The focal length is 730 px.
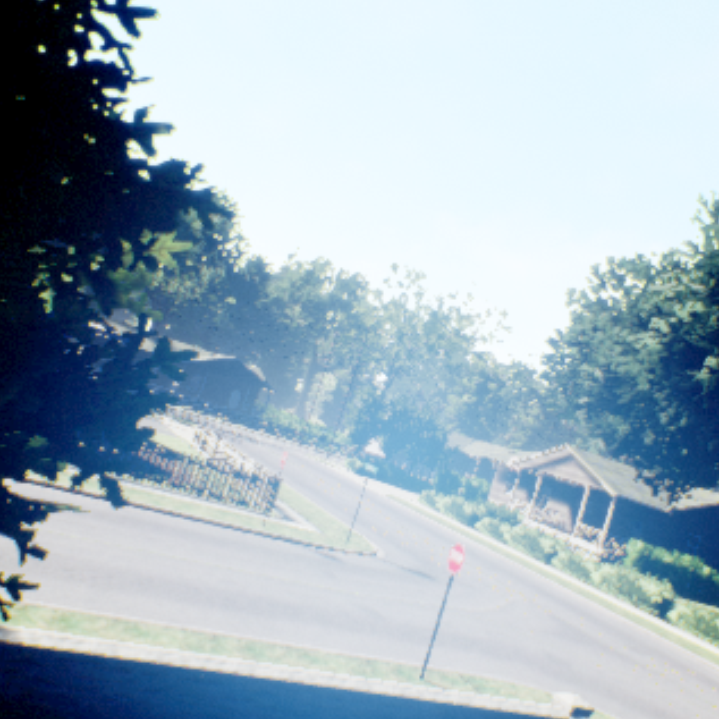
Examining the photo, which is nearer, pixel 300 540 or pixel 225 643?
pixel 225 643

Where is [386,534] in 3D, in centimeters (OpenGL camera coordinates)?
(116, -704, -2877)

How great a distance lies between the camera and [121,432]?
5.50 meters

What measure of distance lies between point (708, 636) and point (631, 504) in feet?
76.1

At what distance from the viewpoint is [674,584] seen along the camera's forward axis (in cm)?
4033

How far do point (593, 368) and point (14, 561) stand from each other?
91.3 feet

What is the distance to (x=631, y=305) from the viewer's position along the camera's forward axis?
30339 millimetres

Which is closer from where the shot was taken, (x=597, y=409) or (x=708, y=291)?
(x=708, y=291)

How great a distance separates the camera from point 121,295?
7.83 meters

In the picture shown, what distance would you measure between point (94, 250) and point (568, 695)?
8.66m

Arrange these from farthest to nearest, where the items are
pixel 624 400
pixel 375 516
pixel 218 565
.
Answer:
pixel 375 516 → pixel 624 400 → pixel 218 565

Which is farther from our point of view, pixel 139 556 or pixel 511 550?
pixel 511 550

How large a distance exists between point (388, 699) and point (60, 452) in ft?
18.4

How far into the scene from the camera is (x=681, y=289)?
2916 centimetres

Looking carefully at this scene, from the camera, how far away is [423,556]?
25.8 meters

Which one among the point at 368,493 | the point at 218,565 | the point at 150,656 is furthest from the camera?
the point at 368,493

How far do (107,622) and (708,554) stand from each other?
45.8 m

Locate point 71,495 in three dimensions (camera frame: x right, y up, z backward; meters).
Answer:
(-7.06, -3.43, -18.51)

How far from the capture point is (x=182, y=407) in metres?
70.7

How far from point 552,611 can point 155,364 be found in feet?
64.0

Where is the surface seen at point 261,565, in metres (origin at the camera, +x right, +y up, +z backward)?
(-2.22, -4.86, -17.04)

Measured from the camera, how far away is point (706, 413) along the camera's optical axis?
27.0 metres

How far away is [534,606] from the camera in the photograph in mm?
22502
